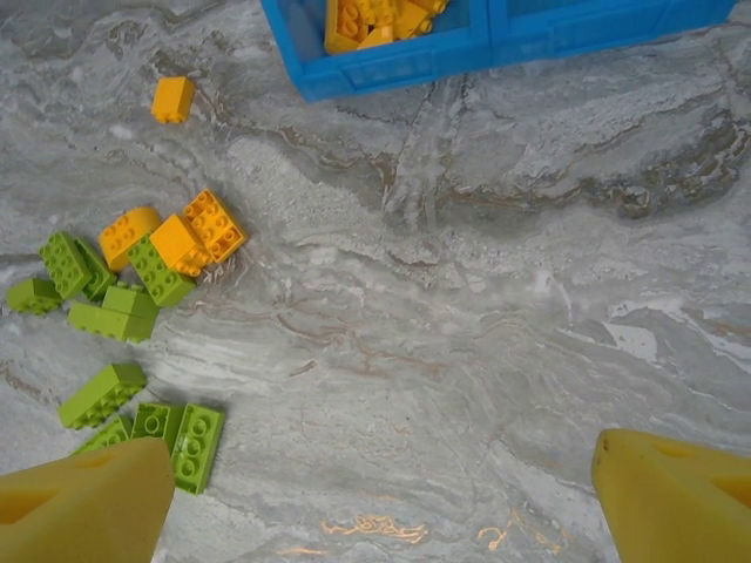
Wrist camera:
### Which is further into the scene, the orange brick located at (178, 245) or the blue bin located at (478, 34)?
orange brick

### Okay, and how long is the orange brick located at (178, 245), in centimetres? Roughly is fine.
5

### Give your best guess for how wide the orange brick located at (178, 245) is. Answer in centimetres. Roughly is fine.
4

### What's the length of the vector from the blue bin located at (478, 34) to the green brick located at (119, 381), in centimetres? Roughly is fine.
38

